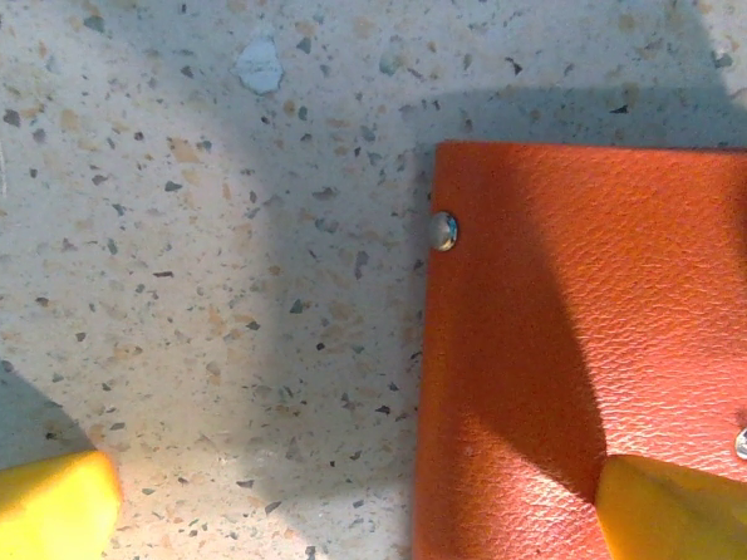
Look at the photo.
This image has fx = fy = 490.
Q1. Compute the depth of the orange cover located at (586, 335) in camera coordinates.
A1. 8cm from the camera.

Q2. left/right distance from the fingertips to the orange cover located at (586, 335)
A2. Roughly 4cm right for the orange cover located at (586, 335).

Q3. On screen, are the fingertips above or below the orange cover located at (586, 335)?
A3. The fingertips appear below the orange cover located at (586, 335) in the photo.

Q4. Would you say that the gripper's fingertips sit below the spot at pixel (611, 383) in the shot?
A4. Yes.

